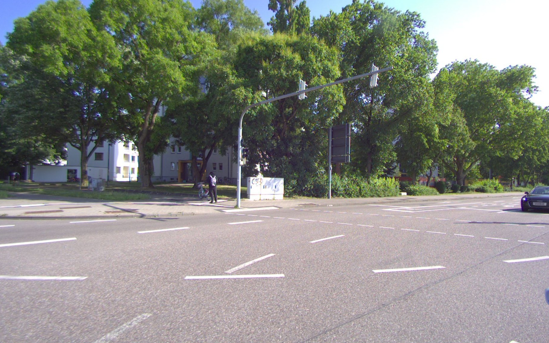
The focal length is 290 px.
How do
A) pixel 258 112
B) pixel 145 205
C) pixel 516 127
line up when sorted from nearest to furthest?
1. pixel 145 205
2. pixel 258 112
3. pixel 516 127

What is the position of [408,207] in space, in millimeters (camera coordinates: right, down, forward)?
(7068, 1835, 15537)

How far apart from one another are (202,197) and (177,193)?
3842 millimetres

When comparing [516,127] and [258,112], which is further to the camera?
[516,127]

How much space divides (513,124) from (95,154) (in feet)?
263

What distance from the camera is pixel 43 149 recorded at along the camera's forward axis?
44.6 meters

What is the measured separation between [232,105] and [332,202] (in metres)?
8.51

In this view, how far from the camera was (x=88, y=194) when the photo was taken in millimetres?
19512

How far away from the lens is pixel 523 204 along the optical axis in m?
16.3

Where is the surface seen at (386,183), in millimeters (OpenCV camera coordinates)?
(10893, 1136, 28839)

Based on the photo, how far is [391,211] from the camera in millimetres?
13813

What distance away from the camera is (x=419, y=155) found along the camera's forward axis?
3398cm

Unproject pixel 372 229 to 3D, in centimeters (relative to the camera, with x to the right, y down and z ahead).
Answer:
(285, 161, 856)

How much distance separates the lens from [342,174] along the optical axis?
25.4m

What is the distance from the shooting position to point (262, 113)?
1776cm

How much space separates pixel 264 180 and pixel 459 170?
40881 millimetres

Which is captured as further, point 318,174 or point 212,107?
point 318,174

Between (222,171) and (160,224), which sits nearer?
(160,224)

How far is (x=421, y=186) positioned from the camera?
3328 centimetres

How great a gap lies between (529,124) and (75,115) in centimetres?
5462

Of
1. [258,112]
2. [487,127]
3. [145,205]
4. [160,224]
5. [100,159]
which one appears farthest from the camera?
[100,159]

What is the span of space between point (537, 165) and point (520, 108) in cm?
4112

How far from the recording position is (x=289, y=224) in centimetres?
936
